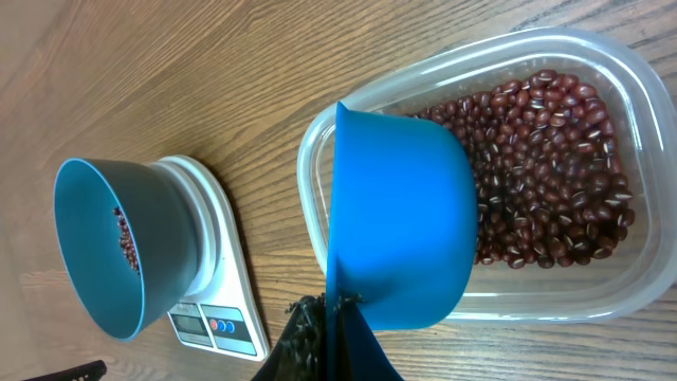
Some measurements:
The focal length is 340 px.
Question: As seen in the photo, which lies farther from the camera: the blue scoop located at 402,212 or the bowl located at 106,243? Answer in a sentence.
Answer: I'd go with the bowl.

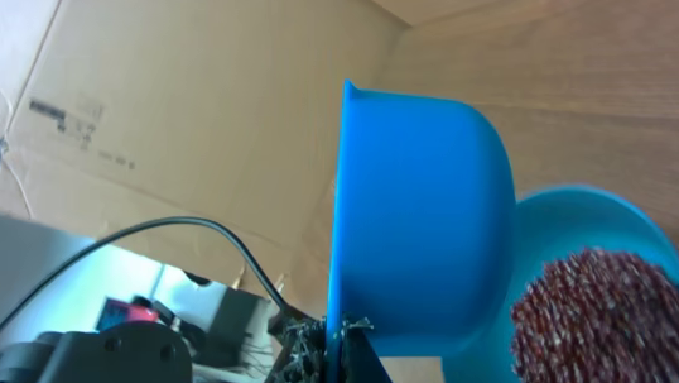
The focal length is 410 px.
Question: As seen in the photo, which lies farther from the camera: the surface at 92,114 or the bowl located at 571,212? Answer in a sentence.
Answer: I'd go with the surface at 92,114.

